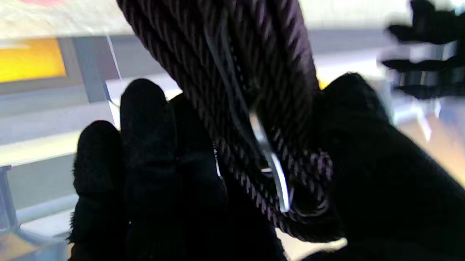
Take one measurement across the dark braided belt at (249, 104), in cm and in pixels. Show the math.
Actual size ≈ 4.1 cm
Opposite edges: (207, 132), (313, 63)
Size in the image = √((313 - 207)² + (132 - 63)²) = 126 px
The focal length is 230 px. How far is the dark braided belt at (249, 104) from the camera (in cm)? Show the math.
Depth = focal length × actual size / size in the image = 230 × 4.1 / 126 = 7.5 cm
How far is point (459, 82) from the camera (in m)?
0.206
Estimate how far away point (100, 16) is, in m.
0.328
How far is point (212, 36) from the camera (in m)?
0.071
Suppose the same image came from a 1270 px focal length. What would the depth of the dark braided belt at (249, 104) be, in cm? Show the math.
Depth = focal length × actual size / size in the image = 1270 × 4.1 / 126 = 41.3 cm
